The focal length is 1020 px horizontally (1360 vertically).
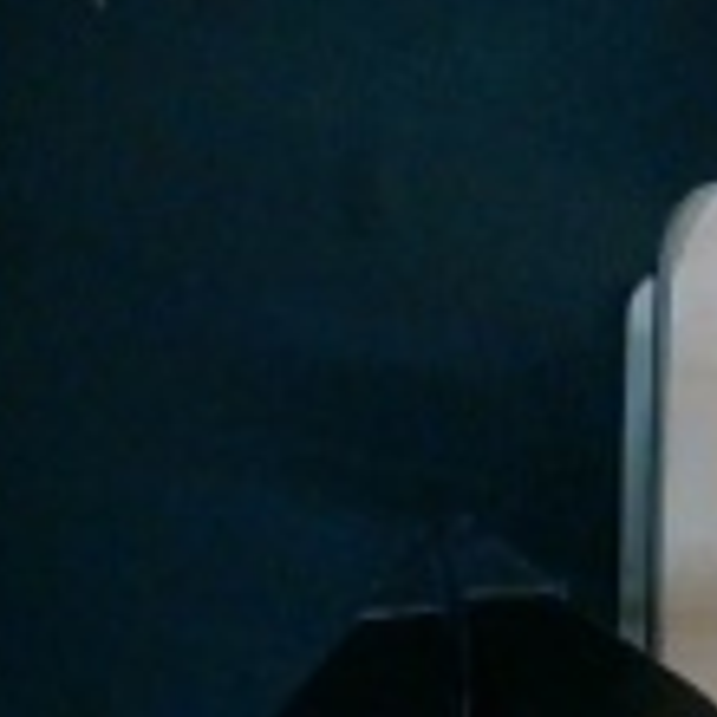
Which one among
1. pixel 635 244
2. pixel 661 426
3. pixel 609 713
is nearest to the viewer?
pixel 609 713

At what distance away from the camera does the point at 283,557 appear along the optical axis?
0.233 meters

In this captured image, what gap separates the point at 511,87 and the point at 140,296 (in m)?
0.092

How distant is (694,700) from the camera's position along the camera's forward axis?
3.47 inches

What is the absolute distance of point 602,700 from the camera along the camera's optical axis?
9.0 centimetres

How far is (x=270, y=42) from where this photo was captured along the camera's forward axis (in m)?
0.236

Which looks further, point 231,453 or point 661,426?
point 231,453

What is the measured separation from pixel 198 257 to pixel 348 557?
0.204ft

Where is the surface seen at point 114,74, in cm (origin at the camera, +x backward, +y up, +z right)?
(-24.5, 5.0, -5.7)

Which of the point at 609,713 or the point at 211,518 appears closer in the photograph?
the point at 609,713

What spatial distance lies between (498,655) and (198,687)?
0.145 m

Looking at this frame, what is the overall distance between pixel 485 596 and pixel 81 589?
150 mm

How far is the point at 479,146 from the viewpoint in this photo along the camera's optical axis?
0.226 metres

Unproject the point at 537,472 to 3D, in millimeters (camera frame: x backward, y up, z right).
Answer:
(-221, -19, 39)

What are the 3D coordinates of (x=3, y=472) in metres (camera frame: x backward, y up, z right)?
(-0.248, -0.021, -0.084)

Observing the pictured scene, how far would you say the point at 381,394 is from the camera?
22.9cm

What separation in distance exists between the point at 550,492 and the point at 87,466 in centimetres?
10.8

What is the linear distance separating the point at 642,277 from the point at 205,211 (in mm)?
99

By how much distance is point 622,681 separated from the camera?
0.093 meters

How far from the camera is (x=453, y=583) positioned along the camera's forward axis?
129 mm

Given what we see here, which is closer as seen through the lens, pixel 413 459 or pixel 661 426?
pixel 661 426

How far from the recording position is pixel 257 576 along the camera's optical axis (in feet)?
0.767

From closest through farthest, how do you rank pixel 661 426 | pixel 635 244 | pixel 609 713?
pixel 609 713, pixel 661 426, pixel 635 244
